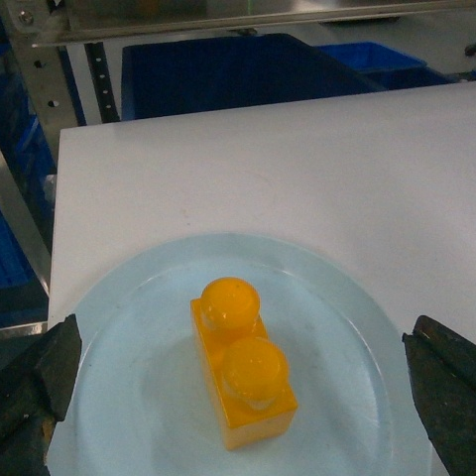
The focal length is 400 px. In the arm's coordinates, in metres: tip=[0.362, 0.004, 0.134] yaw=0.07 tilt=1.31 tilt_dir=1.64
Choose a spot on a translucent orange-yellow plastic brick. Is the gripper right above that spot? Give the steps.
Translucent orange-yellow plastic brick: pixel (243, 362)
Spot straight below the gripper: (233, 443)
Offset right in the picture ≈ 0.005 m
Offset up in the picture ≈ 0.022 m
Picture right, in the arm's axes = (cos(yaw), sin(yaw)) = (cos(0.07), sin(0.07)) = (0.998, 0.070)
Picture up, in the arm's axes = (-sin(yaw), cos(yaw)) = (-0.070, 0.998)
Move = offset right × picture right + offset up × picture up = 0.005 × (0.998, 0.070) + 0.022 × (-0.070, 0.998) = (0.003, 0.022) m
New position = tip + move = (0.362, 0.004) + (0.003, 0.022) = (0.365, 0.026) m
Length of the move = √(0.003² + 0.022²) = 0.022 m
Lined up (within 0.02 m)? 0.022 ≥ 0.02, so no
